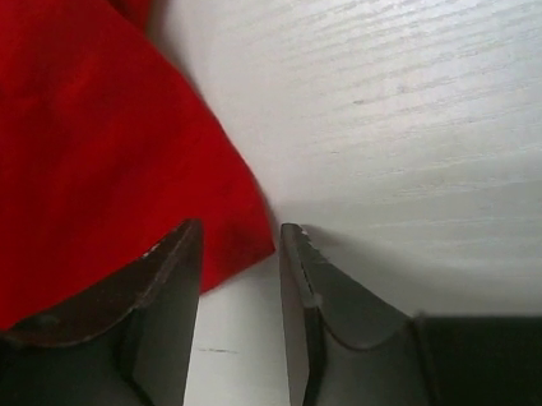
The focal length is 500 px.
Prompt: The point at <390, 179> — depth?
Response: ~13.4 centimeters

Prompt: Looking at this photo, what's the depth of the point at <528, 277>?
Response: ~12.2 centimeters

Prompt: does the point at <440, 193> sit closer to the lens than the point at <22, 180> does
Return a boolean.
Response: true

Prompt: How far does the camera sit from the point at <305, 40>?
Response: ~13.7 centimeters

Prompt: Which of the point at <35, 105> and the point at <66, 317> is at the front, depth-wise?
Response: the point at <66, 317>

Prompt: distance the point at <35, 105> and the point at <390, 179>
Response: ~11.1 centimeters

